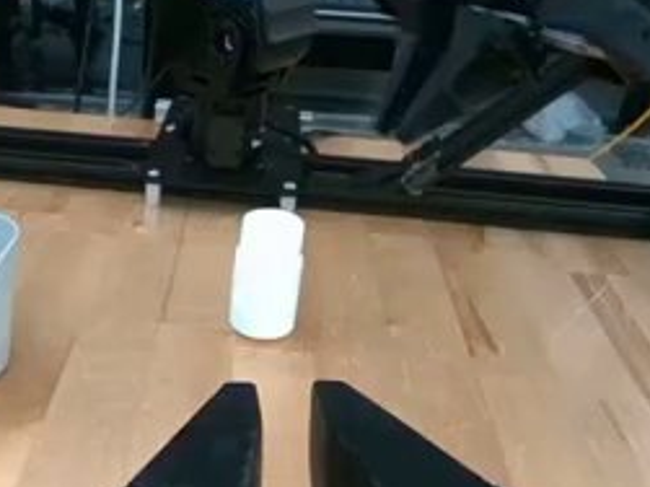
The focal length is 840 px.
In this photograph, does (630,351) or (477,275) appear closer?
(630,351)

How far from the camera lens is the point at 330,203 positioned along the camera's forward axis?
0.675 meters

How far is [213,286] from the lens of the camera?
0.548 metres

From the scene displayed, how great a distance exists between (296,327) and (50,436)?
0.176m

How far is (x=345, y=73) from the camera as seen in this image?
1.030 m

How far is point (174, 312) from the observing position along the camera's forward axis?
1.690ft

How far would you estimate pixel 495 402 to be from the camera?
18.94 inches

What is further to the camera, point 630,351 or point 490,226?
point 490,226

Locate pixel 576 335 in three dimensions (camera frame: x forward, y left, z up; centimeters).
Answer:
(55.9, -15.4, -5.9)

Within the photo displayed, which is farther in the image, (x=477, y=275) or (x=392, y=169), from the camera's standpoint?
(x=392, y=169)

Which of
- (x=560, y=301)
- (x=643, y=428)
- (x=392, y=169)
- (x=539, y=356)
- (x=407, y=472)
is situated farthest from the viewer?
(x=392, y=169)

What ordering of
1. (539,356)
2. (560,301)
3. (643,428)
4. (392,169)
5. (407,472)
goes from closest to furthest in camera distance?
(407,472), (643,428), (539,356), (560,301), (392,169)

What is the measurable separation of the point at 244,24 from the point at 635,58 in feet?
0.919

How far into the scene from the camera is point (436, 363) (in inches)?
19.97

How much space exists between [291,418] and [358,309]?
126 millimetres

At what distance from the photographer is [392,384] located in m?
0.481

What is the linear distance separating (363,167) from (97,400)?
350 millimetres

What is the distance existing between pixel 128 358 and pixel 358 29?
0.638 m

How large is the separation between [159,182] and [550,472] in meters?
0.356

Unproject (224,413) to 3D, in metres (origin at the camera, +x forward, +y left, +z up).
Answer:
(0.091, 0.011, -0.019)

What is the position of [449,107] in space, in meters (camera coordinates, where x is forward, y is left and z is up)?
(0.465, -0.063, 0.072)

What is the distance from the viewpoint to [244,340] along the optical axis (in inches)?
19.56

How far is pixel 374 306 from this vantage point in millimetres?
553
